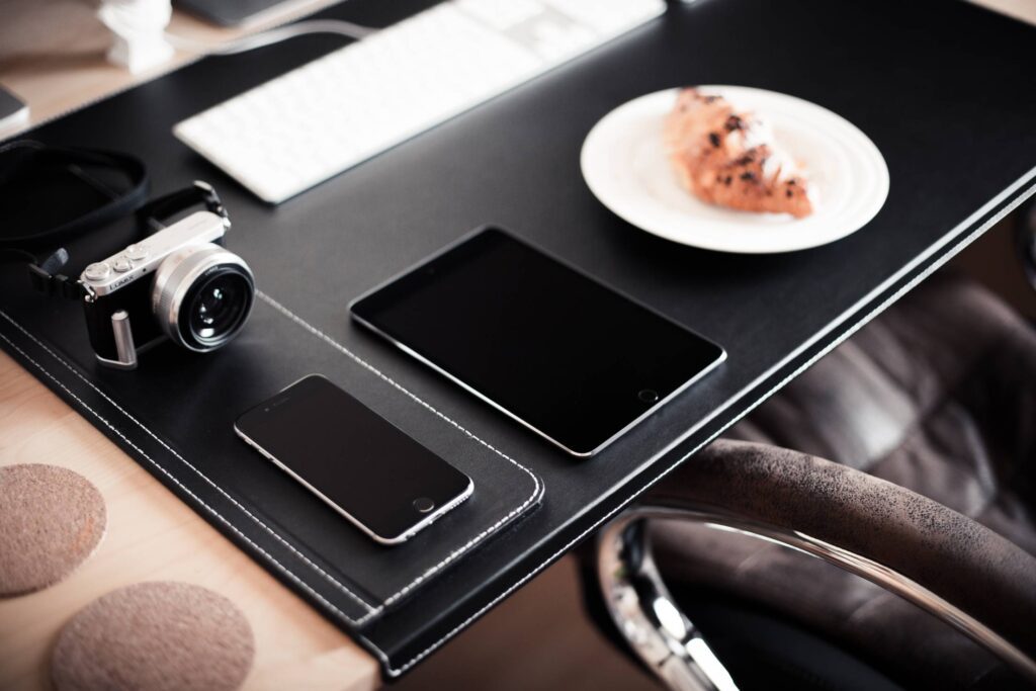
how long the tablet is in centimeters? 20.6 cm
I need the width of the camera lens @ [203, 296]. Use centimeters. 6.2 cm
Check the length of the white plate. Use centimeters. 21.4 cm
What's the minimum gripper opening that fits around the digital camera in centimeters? 10.2 cm
